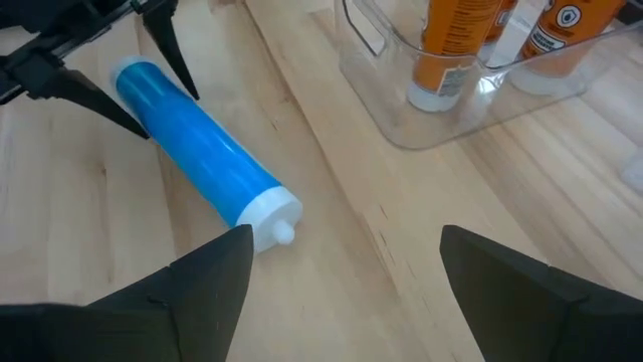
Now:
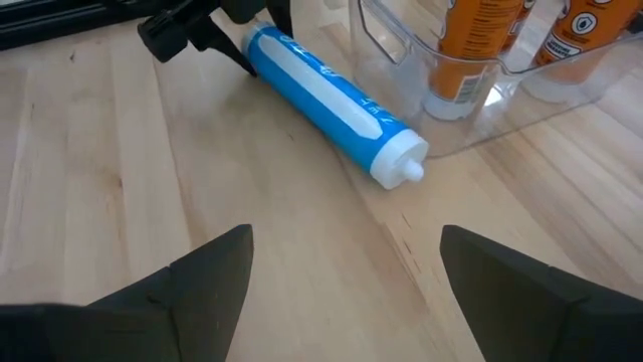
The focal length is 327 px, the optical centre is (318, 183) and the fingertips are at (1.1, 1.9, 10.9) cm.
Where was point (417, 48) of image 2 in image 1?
[395, 42]
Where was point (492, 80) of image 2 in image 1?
[475, 74]
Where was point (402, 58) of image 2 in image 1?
[382, 50]
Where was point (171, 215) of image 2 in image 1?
[154, 206]
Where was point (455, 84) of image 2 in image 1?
[437, 77]
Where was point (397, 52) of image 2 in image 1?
[377, 44]
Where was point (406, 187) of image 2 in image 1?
[386, 179]
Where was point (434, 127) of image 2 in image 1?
[419, 118]
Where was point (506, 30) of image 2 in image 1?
[491, 21]
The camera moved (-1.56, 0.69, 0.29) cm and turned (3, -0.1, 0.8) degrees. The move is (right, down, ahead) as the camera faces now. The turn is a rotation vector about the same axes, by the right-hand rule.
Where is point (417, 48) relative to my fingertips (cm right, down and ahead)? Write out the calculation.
Match in image 1: (395, 42)
Lens distortion: small
Corrected for the turn = (395, 42) rotated by (-3, 0.1, -0.8) degrees = (392, 61)
Shift in x = 392 - 417 = -25 px
Pixels from centre = 392 - 318 = 74 px
Depth = (focal length * move right - pixels from centre * move ahead) / shift = (327 * (-1.56) - 74 * 0.29) / (-25) = (-510.12 - 21.46) / (-25) = -531.58 / (-25) = 21.3 cm
Right of the camera = (x - centre x) * depth / focal length = (417 - 318) * 21.3 / 327 = 6.4 cm
Down from the camera = (y - centre y) * depth / focal length = (48 - 183) * 21.3 / 327 = -8.8 cm
From the fingertips = (right, down, depth) - fingertips = (6.4, -8.8, 21.3) - (1.1, 1.9, 10.9) = (5.3, -10.7, 10.4) cm
Would the fingertips close on that exact spot? no
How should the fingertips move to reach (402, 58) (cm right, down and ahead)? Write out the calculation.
Match in image 1: (382, 50)
Lens distortion: small
Corrected for the turn = (382, 50) rotated by (-3, 0.1, -0.8) degrees = (380, 69)
Shift in x = 380 - 402 = -22 px
Pixels from centre = 380 - 318 = 62 px
Depth = (focal length * move right - pixels from centre * move ahead) / shift = (327 * (-1.56) - 62 * 0.29) / (-22) = (-510.12 - 17.98) / (-22) = -528.1 / (-22) = 24.0 cm
Right of the camera = (x - centre x) * depth / focal length = (402 - 318) * 24.0 / 327 = 6.2 cm
Down from the camera = (y - centre y) * depth / focal length = (58 - 183) * 24.0 / 327 = -9.2 cm
From the fingertips = (right, down, depth) - fingertips = (6.2, -9.2, 24.0) - (1.1, 1.9, 10.9) = (5.1, -11.1, 13.1) cm
Would the fingertips close on that exact spot? no
